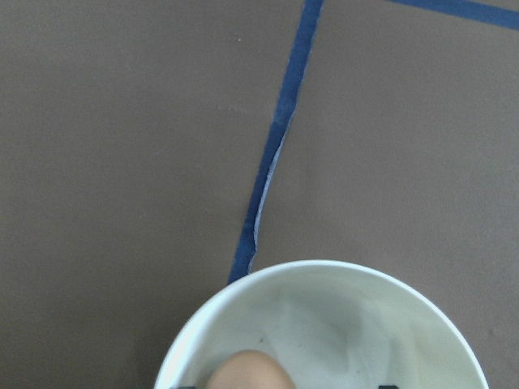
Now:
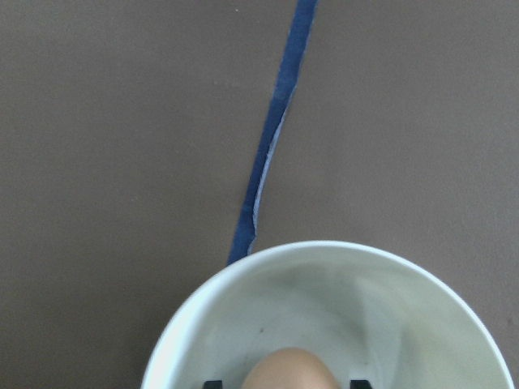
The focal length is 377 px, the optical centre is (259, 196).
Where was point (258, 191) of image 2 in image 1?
[258, 210]
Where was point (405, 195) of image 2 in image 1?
[394, 215]
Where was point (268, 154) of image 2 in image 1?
[268, 175]
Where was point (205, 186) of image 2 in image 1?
[209, 205]
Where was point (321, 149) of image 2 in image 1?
[317, 171]
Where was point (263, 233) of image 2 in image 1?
[264, 249]
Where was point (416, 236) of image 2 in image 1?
[405, 253]
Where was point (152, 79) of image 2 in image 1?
[160, 104]
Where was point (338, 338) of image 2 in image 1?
[332, 347]
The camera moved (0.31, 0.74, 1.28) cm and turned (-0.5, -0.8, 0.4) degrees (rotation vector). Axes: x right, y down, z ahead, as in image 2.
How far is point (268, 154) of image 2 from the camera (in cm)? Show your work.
In image 1: (268, 175)
Lens distortion: small
Without the rotation = (268, 175) rotated by (0.5, 0.8, -0.4) degrees = (273, 172)
Disparity in y = 172 - 154 = 18 px
Pixels from centre = 172 - 196 = -24 px
Depth = (focal length * move down - pixels from centre * move ahead) / disparity = (377 * 0.74 - (-24) * 1.28) / 18 = (278.98 - (-30.72)) / 18 = 309.7 / 18 = 17.2 cm
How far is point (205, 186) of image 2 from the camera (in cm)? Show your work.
In image 1: (209, 205)
Lens distortion: small
Without the rotation = (209, 205) rotated by (0.5, 0.8, -0.4) degrees = (214, 202)
Disparity in y = 202 - 186 = 16 px
Pixels from centre = 202 - 196 = 6 px
Depth = (focal length * move down - pixels from centre * move ahead) / disparity = (377 * 0.74 - 6 * 1.28) / 16 = (278.98 - 7.68) / 16 = 271.3 / 16 = 17.0 cm
